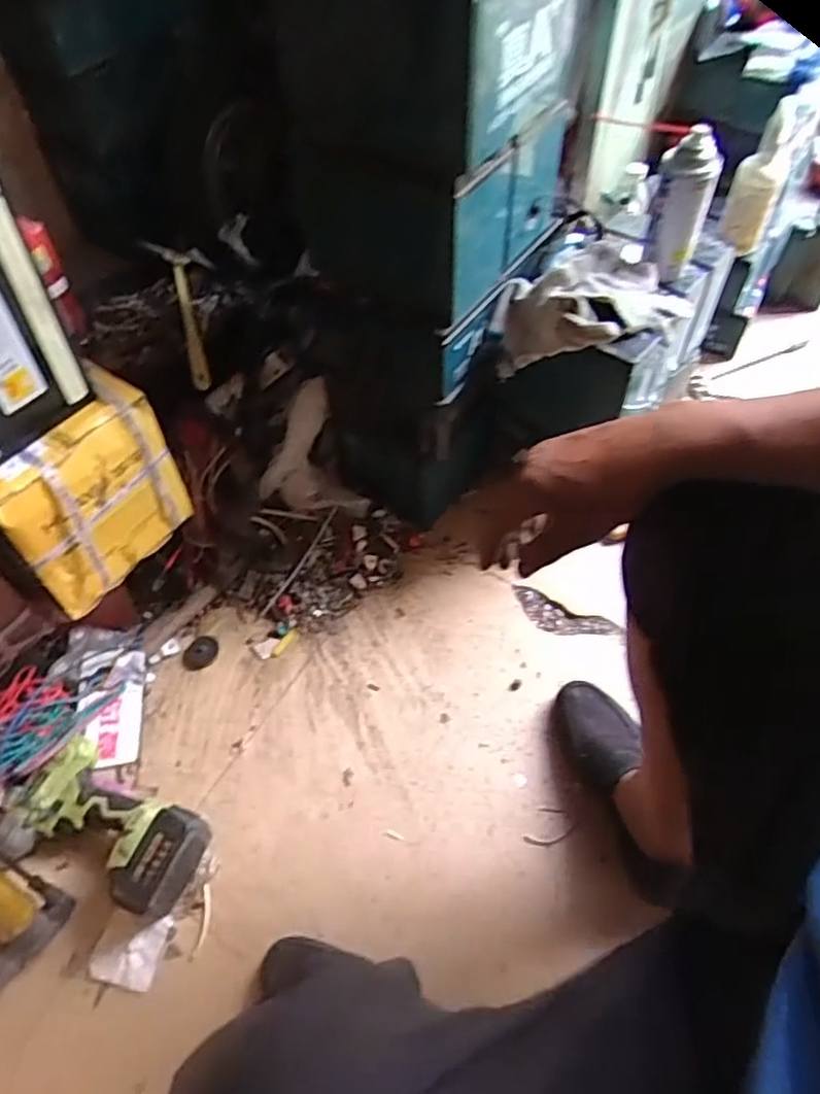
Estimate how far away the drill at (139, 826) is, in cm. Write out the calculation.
Opposite edges: (33, 775), (191, 884)
True size ≈ 23.1 cm
Size in pixels = √((191 − 33)² + (884 − 775)²) = 192 px
Focal length ≈ 680 px
Depth = focal length × true size / size in pixels = 680 × 23.1 / 192 = 81.8 cm
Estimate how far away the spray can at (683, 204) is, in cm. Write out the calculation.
Opposite edges: (709, 126), (660, 281)
True size ≈ 19.8 cm
Size in pixels = √((709 − 660)² + (281 − 126)²) = 163 px
Depth = focal length × true size / size in pixels = 680 × 19.8 / 163 = 82.6 cm
